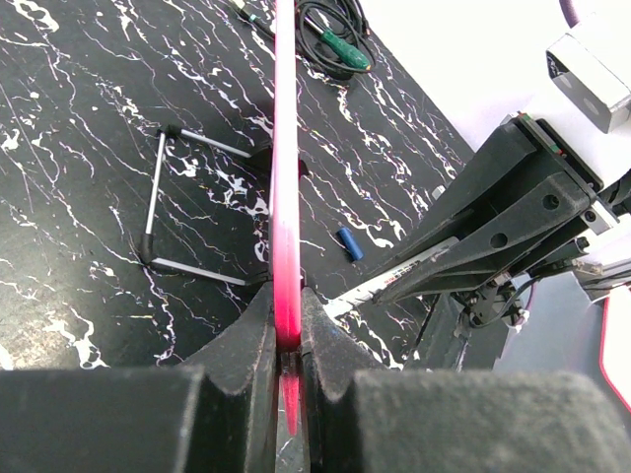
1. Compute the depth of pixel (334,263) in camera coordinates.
It's roughly 0.487 metres from the lens.
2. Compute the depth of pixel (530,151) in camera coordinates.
It's roughly 0.223 metres from the lens.
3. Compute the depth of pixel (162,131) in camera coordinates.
It's roughly 0.421 metres from the lens.
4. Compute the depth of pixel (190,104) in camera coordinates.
It's roughly 0.460 metres from the lens.
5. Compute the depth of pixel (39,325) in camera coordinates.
It's roughly 0.294 metres from the lens.
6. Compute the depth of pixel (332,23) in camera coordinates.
It's roughly 0.703 metres from the lens.
